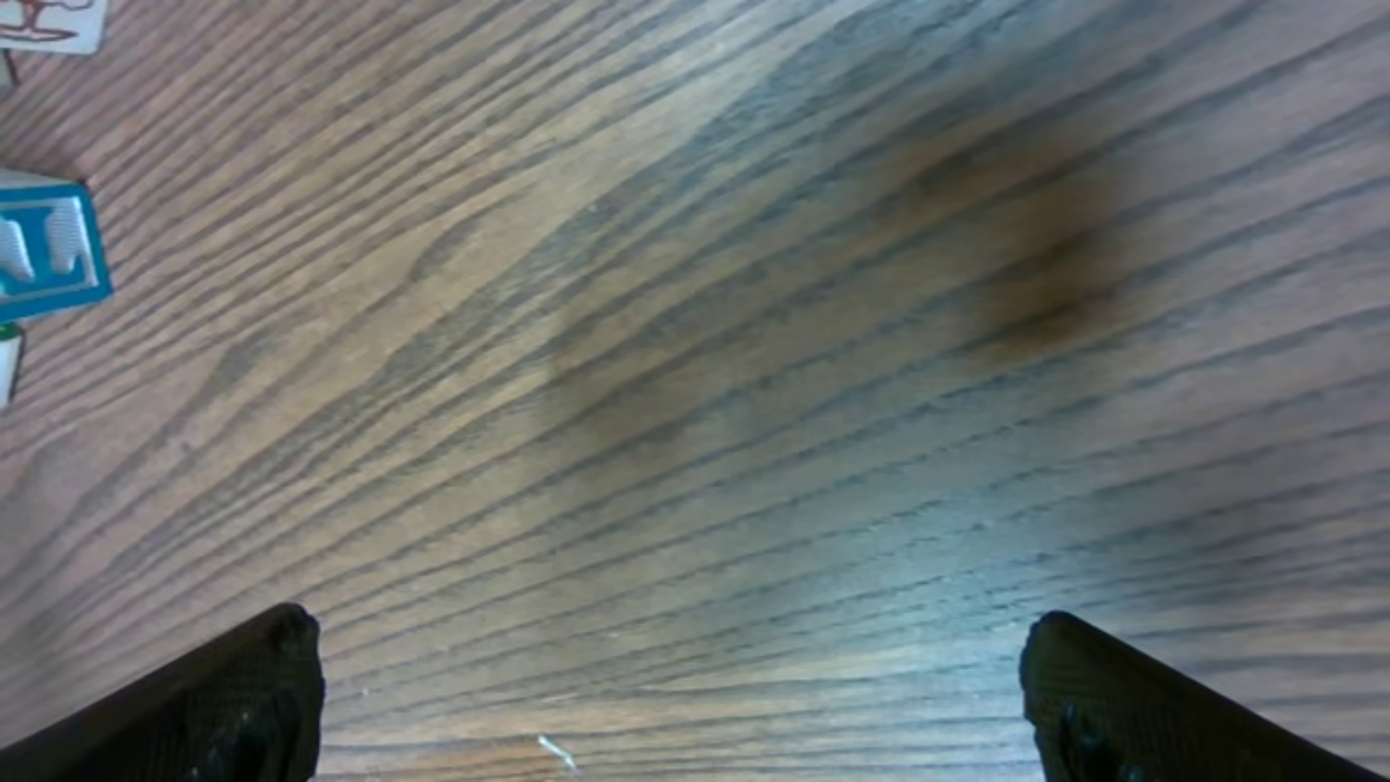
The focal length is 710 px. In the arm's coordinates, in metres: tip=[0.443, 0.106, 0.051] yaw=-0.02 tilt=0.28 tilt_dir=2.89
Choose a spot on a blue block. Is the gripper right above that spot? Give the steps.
Blue block: pixel (55, 279)
Spot straight below the gripper: (762, 463)
Error right in the picture ≈ -0.173 m
Error up in the picture ≈ 0.030 m
Picture right, in the arm's axes = (cos(yaw), sin(yaw)) = (cos(-0.02), sin(-0.02)) = (1.000, -0.020)
Picture up, in the arm's axes = (-sin(yaw), cos(yaw)) = (0.020, 1.000)
Move = error right * picture right + error up * picture up = -0.173 * (1.000, -0.020) + 0.030 * (0.020, 1.000) = (-0.172, 0.033) m
Target = tip + move = (0.443, 0.106) + (-0.172, 0.033) = (0.271, 0.139) m
Length of the move = sqrt((-0.172)^2 + 0.033^2) = 0.175 m
Lined up (within 0.02 m)? 0.175 >= 0.02, so no
